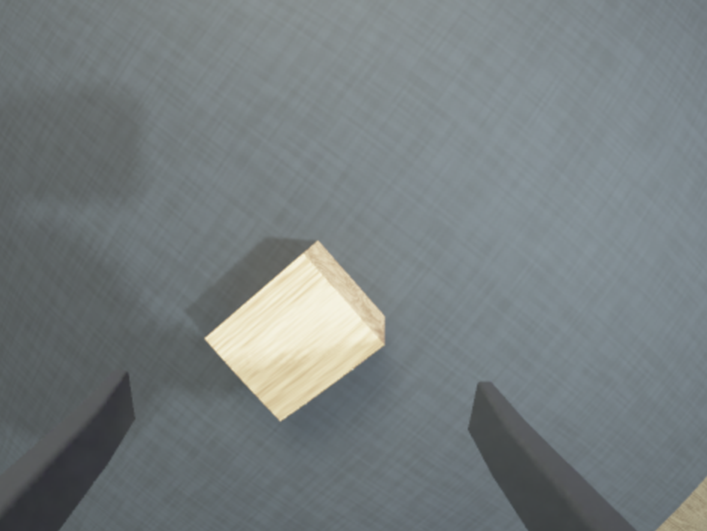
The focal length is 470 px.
1. From the fingertips, how far forward (along the gripper axis) is the spot at column 251, row 447? Roughly is fine.
Something like 3 in.
2. Robot, is the block under 0.8 in from your finger tips?
No.
3. Gripper-frame vertical error to the spot at column 251, row 447? Roughly is fine.
3 in down.
4. Do you need to move left to be aligned with the spot at column 625, row 489?
No.
